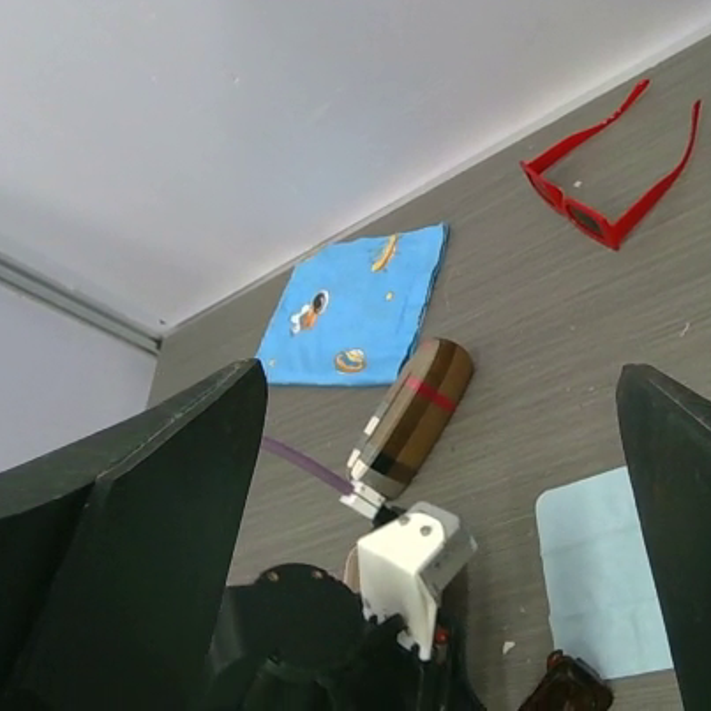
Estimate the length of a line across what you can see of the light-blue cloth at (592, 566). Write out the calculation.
True size ≈ 13.3 cm
Edges: (573, 484), (619, 677)
Size in pixels = √((619 − 573)² + (677 − 484)²) = 198 px
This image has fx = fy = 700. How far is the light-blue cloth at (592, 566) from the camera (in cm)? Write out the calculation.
Distance = focal length × true size / size in pixels = 700 × 13.3 / 198 = 47.0 cm
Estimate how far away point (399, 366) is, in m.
0.707
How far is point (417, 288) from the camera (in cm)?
75.2
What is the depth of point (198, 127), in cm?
79.3
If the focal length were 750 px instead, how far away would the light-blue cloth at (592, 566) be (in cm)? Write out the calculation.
Distance = focal length × true size / size in pixels = 750 × 13.3 / 198 = 50.4 cm
